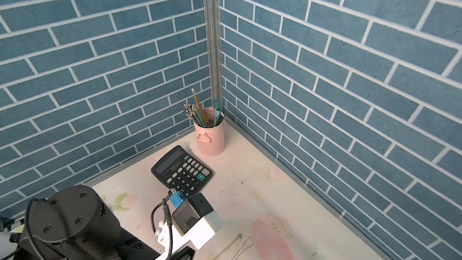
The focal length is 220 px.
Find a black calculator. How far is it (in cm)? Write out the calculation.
Location: (178, 170)
Edges: (164, 156), (200, 189)
Size in pixels = √((200 − 164)² + (189 − 156)²) = 49 px
Actual size ≈ 14.8 cm
Distance from the camera = focal length × actual size ÷ size in pixels = 220 × 14.8 ÷ 49 = 66.4 cm
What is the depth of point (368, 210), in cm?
52.9
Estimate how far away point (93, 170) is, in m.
0.71
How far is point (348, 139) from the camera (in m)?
0.49
